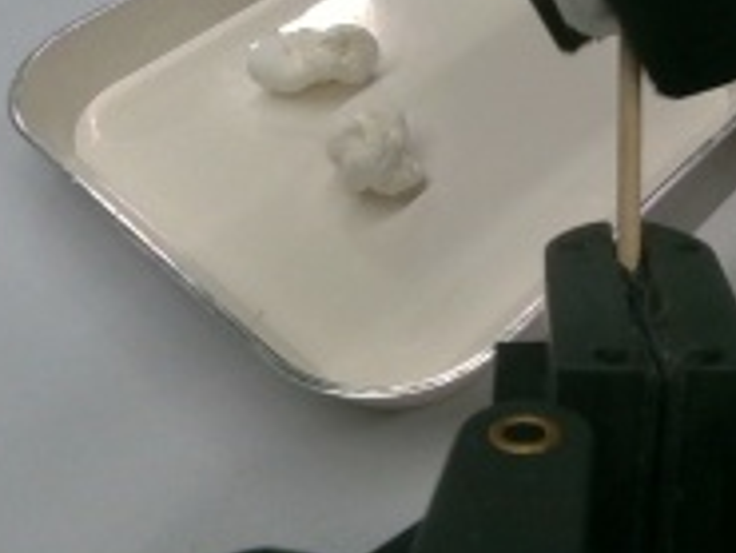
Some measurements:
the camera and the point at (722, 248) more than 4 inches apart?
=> yes
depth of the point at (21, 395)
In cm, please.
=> approx. 19.6 centimetres
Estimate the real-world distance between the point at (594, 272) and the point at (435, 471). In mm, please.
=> approx. 89 millimetres
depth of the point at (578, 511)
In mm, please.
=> approx. 61 millimetres
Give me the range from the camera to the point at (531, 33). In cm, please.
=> approx. 24.1 centimetres
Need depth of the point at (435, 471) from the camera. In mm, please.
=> approx. 170 millimetres
